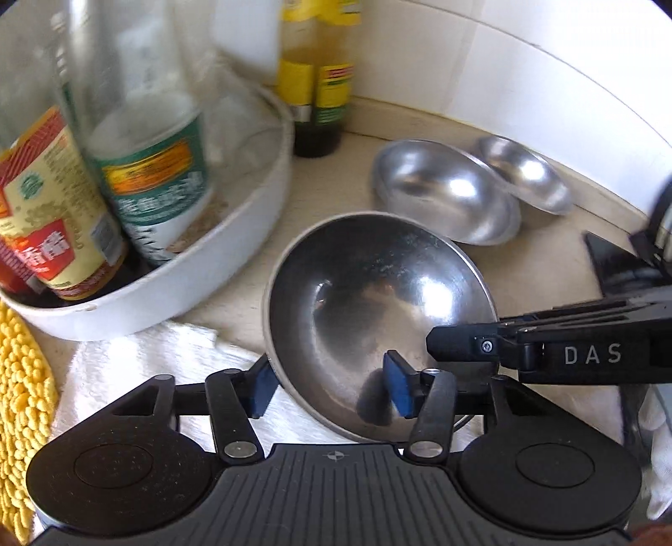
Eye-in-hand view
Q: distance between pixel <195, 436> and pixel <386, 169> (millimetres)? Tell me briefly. Roughly 216 millimeters.
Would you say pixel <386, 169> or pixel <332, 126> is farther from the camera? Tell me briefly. That's pixel <332, 126>.
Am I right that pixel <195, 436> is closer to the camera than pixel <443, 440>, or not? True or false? False
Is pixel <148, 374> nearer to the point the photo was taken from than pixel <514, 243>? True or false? True
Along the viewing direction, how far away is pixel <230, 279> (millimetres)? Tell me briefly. It's roughly 208 millimeters from the lens.
